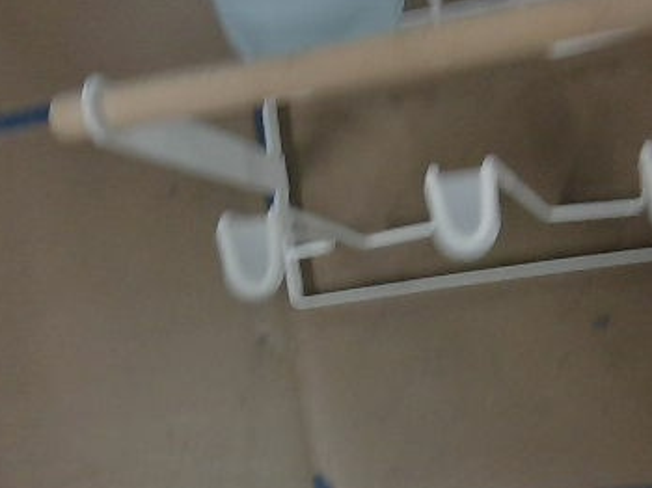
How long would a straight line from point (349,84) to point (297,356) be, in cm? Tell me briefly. The straight-line distance between point (349,84) and point (297,356) is 21.3 cm.
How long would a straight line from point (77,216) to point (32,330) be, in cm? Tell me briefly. The straight-line distance between point (77,216) and point (32,330) is 6.7 cm.
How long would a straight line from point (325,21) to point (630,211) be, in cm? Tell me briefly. The straight-line distance between point (325,21) and point (630,211) is 17.3 cm.
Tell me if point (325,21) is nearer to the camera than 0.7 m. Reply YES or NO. YES
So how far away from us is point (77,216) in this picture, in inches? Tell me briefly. Seen from the camera, point (77,216) lies at a depth of 18.6 in.
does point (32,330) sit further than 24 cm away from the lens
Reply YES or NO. YES
